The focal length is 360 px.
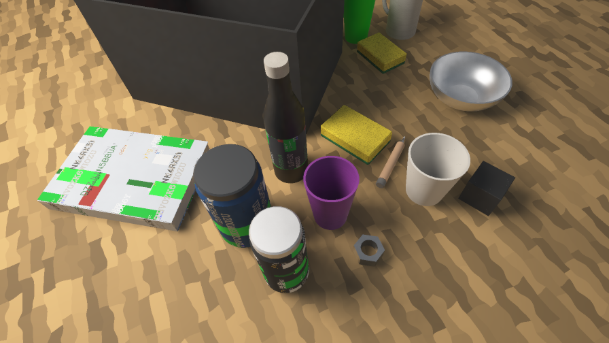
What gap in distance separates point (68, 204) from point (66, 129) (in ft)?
0.704

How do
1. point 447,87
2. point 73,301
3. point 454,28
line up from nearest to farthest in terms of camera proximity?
point 73,301
point 447,87
point 454,28

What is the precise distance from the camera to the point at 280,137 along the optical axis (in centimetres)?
50.9

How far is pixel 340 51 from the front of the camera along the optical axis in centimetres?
77.7

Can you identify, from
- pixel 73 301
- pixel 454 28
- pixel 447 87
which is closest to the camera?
pixel 73 301

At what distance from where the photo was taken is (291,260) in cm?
40.9

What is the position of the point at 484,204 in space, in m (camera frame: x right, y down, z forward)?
(0.273, 0.050, 0.541)

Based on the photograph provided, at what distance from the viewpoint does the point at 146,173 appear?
598 millimetres

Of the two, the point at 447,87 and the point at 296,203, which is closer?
the point at 296,203

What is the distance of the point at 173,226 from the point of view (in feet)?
1.807

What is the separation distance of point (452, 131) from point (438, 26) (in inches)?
12.88

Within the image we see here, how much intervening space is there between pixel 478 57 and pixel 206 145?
1.799 ft

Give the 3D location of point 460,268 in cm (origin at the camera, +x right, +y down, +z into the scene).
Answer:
(22.3, 13.8, 51.0)

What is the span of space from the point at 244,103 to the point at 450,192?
0.384 metres

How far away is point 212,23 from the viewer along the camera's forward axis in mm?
517

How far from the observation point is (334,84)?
29.17 inches

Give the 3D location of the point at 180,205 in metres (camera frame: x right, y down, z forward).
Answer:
(-0.197, 0.055, 0.567)

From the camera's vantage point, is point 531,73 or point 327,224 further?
point 531,73

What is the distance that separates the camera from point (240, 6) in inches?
30.88

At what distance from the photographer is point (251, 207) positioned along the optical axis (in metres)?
0.460

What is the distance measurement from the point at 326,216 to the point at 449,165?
0.211 meters

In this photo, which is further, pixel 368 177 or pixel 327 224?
pixel 368 177

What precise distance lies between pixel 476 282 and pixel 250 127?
458mm
